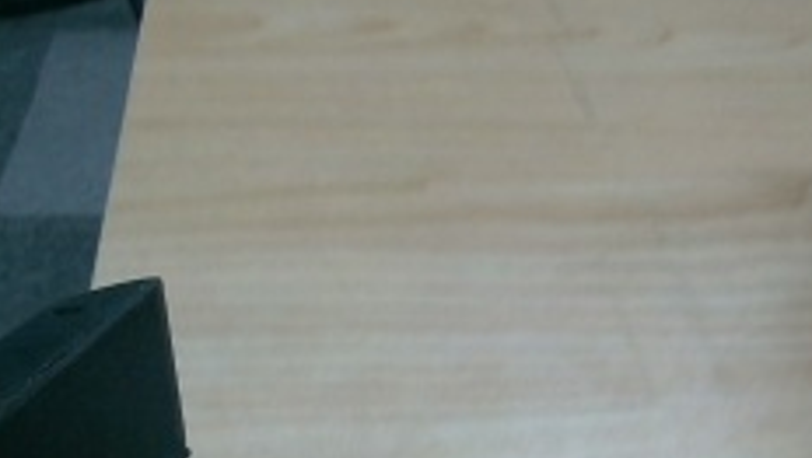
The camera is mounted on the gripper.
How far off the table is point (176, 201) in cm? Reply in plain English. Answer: It's 0.0cm up.
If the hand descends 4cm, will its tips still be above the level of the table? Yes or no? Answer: Yes
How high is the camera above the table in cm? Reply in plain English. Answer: It's 15.1cm up.
